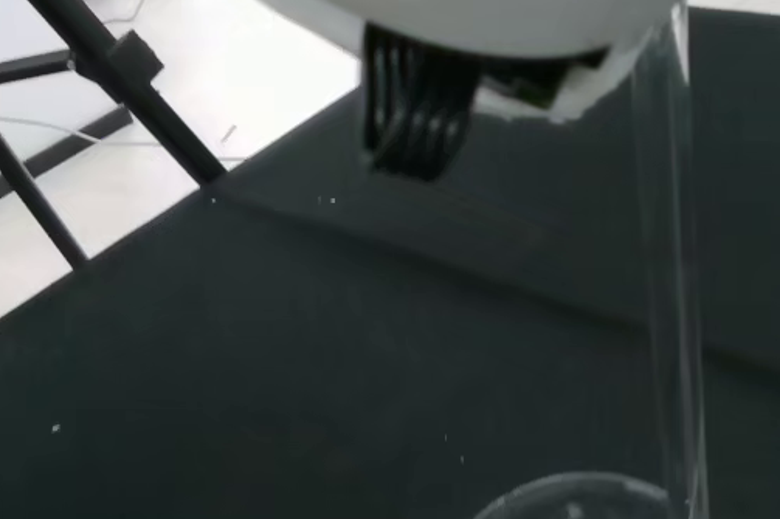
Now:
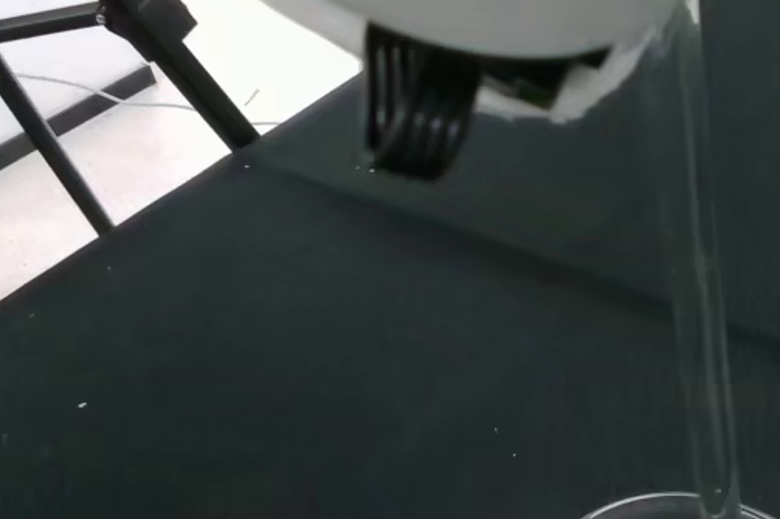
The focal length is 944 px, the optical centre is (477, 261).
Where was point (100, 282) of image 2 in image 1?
[73, 313]
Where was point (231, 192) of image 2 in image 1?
[199, 225]
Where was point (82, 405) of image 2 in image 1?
[57, 428]
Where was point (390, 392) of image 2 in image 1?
[347, 407]
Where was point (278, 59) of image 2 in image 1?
[253, 97]
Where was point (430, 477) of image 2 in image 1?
[384, 484]
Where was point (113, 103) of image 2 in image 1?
[90, 143]
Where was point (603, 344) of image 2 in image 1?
[547, 356]
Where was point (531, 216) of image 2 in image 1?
[482, 239]
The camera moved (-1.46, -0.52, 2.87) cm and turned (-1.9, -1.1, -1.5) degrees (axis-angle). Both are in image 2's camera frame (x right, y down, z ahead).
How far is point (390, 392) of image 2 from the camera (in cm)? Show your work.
In image 1: (347, 407)
Lens distortion: small
Without the rotation = (347, 407) rotated by (1.9, 1.1, 1.5) degrees = (363, 372)
Shift in x = 363 - 390 = -27 px
Pixels from centre = 363 - 477 = -114 px
Depth = (focal length * move right - pixels from centre * move ahead) / shift = (944 * (-1.46) - (-114) * 2.87) / (-27) = (-1378.24 - (-327.18)) / (-27) = -1051.06 / (-27) = 38.9 cm
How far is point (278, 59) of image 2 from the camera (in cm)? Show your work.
In image 1: (253, 97)
Lens distortion: small
Without the rotation = (253, 97) rotated by (1.9, 1.1, 1.5) degrees = (275, 60)
Shift in x = 275 - 278 = -3 px, too small to triangulate
Estimated depth ≈ 241.8 cm
